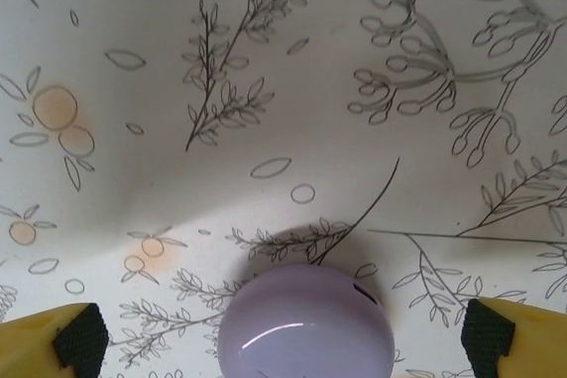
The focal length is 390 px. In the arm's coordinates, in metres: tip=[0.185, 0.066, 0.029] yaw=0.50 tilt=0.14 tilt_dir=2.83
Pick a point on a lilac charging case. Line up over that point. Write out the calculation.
Lilac charging case: at (307, 340)
Where the gripper would land: (287, 295)
Gap right in the image: about 0.005 m
Gap up in the image: about -0.011 m
Image right, in the arm's axes = (cos(yaw), sin(yaw)) = (cos(0.50), sin(0.50)) = (0.878, 0.479)
Image up, in the arm's axes = (-sin(yaw), cos(yaw)) = (-0.479, 0.878)
Move = gap right * image right + gap up * image up = 0.005 * (0.878, 0.479) + (-0.011) * (-0.479, 0.878) = (0.010, -0.007) m
New position = tip + move = (0.185, 0.066) + (0.010, -0.007) = (0.195, 0.059) m
Length of the move = sqrt(0.010^2 + (-0.007)^2) = 0.012 m
Already lined up (within 0.02 m)? 0.012 < 0.02, so yes
